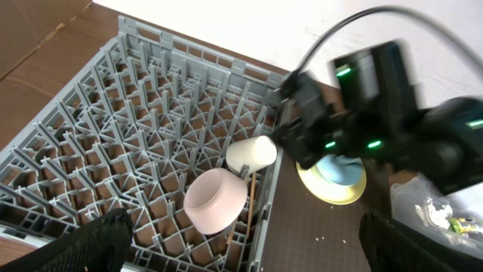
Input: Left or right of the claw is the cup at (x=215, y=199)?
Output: Left, as far as I can tell.
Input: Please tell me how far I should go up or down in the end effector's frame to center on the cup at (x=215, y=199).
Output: Move the gripper 19.2 cm down.
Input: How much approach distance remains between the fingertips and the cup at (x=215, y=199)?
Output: Close to 23.9 cm.
